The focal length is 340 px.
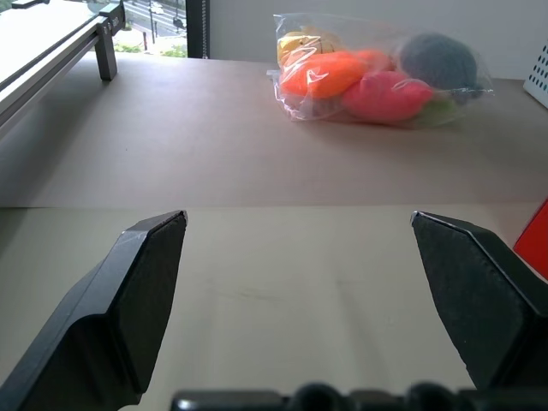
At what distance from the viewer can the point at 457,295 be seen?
79 millimetres

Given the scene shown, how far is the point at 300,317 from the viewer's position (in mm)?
172

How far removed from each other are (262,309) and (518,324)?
12.6 centimetres

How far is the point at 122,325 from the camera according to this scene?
0.06 metres

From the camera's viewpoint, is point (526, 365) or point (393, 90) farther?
point (393, 90)

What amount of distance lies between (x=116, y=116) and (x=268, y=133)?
0.15m

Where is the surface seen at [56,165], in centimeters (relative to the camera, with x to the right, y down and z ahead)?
(-16.2, -3.1, 25.1)

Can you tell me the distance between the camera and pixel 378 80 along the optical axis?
352 mm

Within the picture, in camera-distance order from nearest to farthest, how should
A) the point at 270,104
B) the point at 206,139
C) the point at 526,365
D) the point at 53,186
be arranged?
the point at 526,365, the point at 53,186, the point at 206,139, the point at 270,104

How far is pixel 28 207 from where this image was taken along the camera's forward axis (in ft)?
0.70

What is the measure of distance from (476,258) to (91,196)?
0.749 feet

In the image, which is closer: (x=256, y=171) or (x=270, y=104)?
(x=256, y=171)

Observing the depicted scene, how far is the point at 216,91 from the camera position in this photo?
1.357 feet

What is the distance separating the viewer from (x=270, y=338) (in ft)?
0.53

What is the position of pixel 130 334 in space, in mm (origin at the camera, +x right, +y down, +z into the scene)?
(-27, 24, 65)

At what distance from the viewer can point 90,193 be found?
0.23 meters

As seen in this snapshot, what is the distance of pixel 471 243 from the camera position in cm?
7.6

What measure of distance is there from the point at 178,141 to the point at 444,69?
0.29 m

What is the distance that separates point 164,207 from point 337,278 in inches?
4.82

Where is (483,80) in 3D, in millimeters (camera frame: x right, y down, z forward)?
(226, -137, 361)

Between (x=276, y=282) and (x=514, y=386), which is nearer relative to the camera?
(x=514, y=386)

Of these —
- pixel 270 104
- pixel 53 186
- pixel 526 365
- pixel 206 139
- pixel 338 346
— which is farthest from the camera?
pixel 270 104

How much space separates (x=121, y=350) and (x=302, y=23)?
1.481 ft
